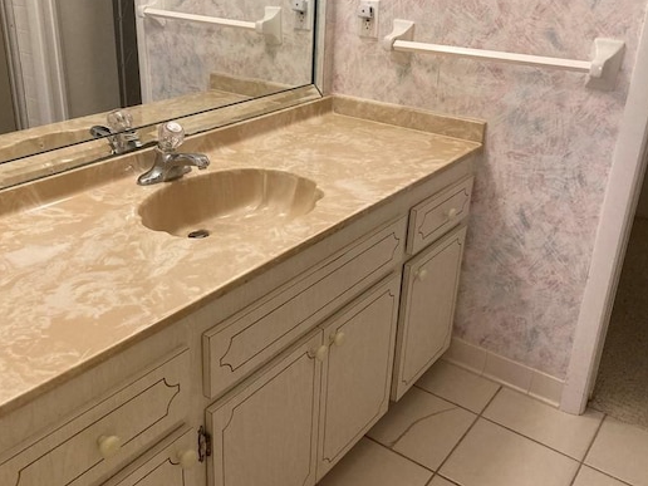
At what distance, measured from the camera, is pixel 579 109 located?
1784mm

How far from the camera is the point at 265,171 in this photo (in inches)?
66.3

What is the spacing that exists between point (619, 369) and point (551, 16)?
4.11 feet

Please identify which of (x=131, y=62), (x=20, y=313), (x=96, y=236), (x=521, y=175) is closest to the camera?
(x=20, y=313)

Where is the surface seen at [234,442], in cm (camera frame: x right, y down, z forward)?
(-17, 38, 127)

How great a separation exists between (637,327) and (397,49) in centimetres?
147

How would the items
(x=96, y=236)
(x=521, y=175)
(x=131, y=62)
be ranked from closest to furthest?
1. (x=96, y=236)
2. (x=131, y=62)
3. (x=521, y=175)

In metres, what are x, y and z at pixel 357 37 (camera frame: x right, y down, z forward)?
(0.10, -0.65, 2.06)

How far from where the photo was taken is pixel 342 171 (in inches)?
66.3

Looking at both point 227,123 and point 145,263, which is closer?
point 145,263

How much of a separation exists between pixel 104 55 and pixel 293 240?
68 centimetres

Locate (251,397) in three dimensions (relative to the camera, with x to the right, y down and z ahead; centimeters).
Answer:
(-14, 30, 128)

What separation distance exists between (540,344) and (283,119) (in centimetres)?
107

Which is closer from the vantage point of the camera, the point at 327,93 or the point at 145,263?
the point at 145,263

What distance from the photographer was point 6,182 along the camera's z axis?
1.34 m

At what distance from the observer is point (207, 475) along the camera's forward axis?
124cm

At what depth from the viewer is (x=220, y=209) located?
166cm

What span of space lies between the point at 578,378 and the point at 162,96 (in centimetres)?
148

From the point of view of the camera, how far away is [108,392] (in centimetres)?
96

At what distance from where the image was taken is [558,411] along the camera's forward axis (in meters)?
2.12

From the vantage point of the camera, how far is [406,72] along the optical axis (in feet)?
6.61

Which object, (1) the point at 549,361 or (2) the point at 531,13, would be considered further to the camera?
(1) the point at 549,361

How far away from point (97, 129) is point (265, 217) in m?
0.46
